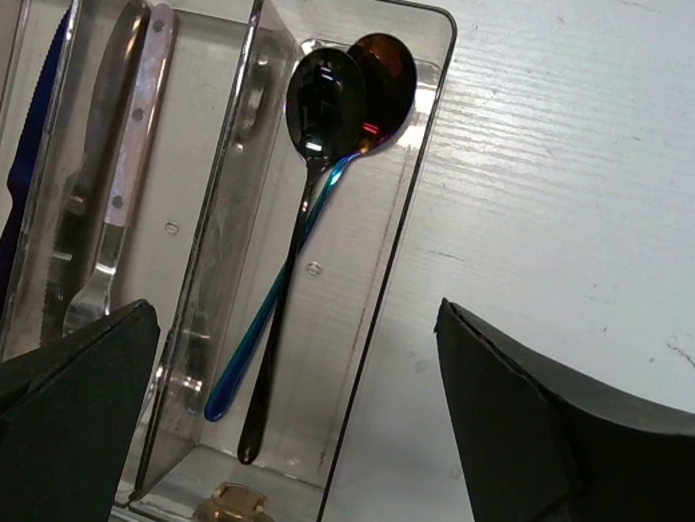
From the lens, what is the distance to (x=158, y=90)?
10.32 inches

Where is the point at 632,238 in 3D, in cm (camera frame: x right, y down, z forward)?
(13.0, -1.0, 24.5)

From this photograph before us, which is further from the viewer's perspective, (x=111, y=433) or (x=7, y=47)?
(x=7, y=47)

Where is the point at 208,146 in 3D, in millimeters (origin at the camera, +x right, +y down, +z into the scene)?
(-73, -60, 268)

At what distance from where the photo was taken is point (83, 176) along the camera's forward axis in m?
0.26

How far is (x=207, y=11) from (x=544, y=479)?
258mm

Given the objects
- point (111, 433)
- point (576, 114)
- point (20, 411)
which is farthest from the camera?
point (576, 114)

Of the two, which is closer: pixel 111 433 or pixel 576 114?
pixel 111 433

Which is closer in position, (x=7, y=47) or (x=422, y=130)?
(x=422, y=130)

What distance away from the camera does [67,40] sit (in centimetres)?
21.3

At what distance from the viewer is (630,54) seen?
241mm

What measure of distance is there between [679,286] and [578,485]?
8.25 inches

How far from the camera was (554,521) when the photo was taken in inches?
3.12

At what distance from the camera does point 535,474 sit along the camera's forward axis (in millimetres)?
85

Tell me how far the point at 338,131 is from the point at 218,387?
0.14 meters

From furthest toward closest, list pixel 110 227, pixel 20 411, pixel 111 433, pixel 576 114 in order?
pixel 110 227 → pixel 576 114 → pixel 111 433 → pixel 20 411

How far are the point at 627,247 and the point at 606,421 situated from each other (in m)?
0.20

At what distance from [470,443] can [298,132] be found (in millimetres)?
165

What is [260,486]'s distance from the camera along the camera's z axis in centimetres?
25.9

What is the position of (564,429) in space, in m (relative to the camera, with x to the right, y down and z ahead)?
(0.031, 0.024, 0.076)

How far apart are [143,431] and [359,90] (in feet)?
0.66

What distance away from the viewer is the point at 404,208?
0.26 m

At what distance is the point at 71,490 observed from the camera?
0.10m
